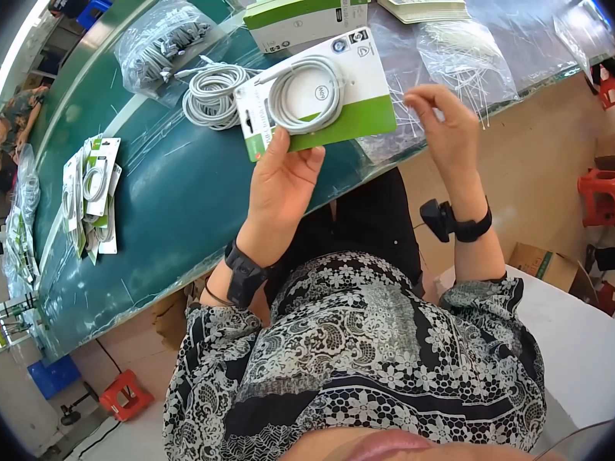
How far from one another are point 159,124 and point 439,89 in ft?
1.587

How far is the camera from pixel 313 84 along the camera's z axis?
0.638 feet

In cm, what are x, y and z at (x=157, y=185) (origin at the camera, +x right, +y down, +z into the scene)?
(-29.8, -8.7, 39.3)

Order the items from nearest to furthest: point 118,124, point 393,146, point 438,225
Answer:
point 438,225 < point 393,146 < point 118,124

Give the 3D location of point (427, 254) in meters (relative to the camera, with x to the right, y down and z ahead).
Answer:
(0.598, 0.125, 1.072)

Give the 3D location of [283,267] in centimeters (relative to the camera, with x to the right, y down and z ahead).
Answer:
(-5.2, 8.1, 51.8)

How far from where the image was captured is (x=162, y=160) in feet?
1.255

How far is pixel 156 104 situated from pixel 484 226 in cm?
61.8

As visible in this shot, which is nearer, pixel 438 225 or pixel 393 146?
pixel 438 225

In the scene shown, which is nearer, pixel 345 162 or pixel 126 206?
pixel 345 162

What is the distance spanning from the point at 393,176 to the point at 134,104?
0.639 metres

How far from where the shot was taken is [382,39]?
0.971 feet

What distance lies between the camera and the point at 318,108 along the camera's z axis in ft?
0.667

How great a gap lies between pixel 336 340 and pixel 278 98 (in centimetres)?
25.8

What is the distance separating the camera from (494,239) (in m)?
0.248

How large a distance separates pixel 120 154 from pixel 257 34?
395 mm

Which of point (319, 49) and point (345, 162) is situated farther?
point (345, 162)

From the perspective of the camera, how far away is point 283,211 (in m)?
0.267

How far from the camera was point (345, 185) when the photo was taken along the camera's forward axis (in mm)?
347

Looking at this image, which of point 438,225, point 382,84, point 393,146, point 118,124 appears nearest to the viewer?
point 382,84

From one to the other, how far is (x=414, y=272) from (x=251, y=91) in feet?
1.519

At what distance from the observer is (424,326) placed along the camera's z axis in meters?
0.209

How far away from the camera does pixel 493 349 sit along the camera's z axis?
0.164 meters
